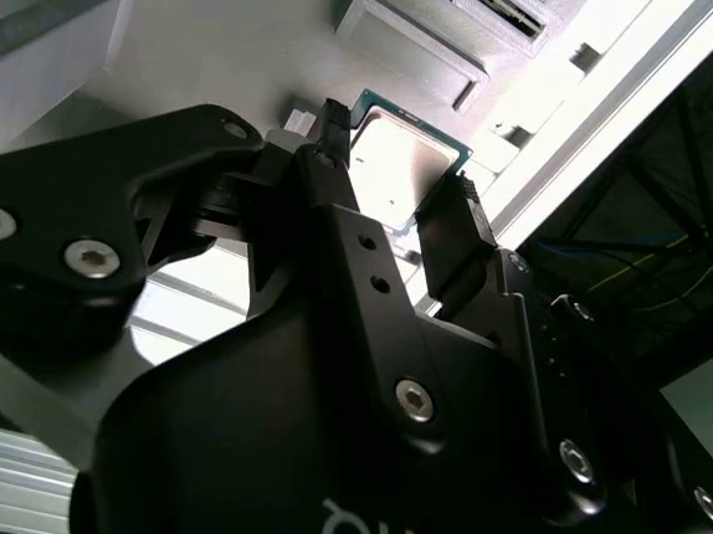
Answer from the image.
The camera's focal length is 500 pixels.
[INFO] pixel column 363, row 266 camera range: 8.6 cm
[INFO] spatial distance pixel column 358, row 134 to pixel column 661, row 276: 146.3 cm
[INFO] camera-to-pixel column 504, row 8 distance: 15.4 cm
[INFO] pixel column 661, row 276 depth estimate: 134.2 cm
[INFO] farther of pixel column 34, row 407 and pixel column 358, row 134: pixel column 358, row 134
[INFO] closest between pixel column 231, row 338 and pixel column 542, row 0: pixel column 231, row 338
